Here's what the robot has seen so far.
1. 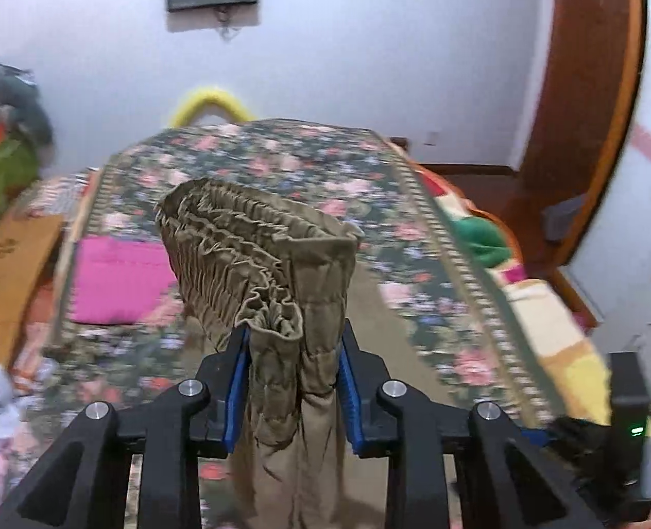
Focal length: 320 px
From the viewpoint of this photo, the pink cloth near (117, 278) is 43.7 centimeters away.
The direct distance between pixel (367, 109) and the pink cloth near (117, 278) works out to 152.4 centimeters.
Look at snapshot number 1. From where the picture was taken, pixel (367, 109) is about 155.7 centimeters away.
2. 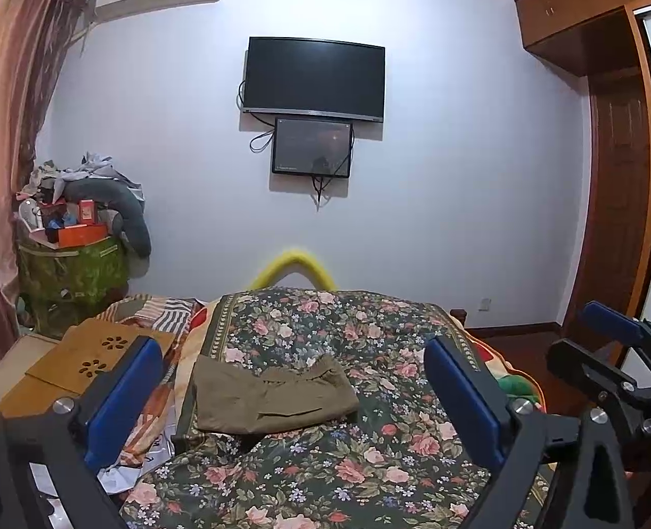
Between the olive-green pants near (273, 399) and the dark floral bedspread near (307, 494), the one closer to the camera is the dark floral bedspread.
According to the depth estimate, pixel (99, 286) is 127.7 centimeters from the camera.
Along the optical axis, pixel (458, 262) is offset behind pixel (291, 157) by 34.1 centimeters.
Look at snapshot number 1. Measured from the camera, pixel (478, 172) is 206.1 centimeters away.
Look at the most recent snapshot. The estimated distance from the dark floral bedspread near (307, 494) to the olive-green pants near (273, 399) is 23.8 centimeters.
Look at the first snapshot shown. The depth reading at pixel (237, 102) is 133.3 centimeters.
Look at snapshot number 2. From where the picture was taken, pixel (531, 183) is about 177.6 centimeters away.
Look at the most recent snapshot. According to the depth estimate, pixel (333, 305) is 99.8 centimeters from the camera.
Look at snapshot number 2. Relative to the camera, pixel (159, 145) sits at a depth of 149.7 centimeters.
